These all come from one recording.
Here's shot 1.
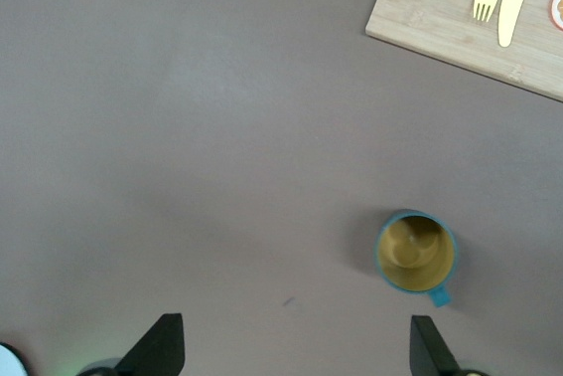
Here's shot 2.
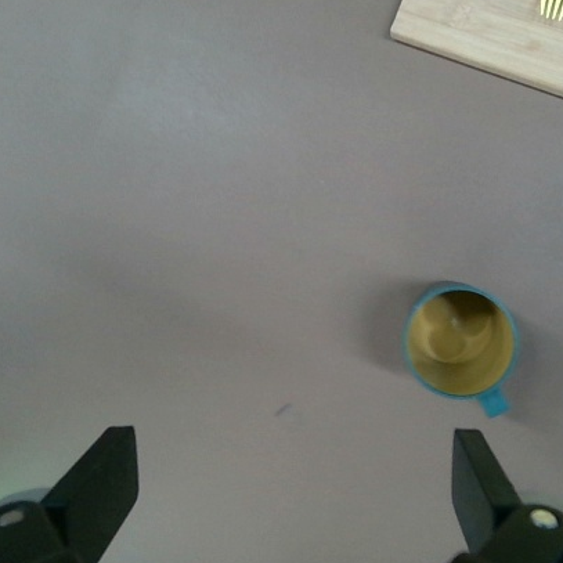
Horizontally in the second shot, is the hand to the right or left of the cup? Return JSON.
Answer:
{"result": "left"}
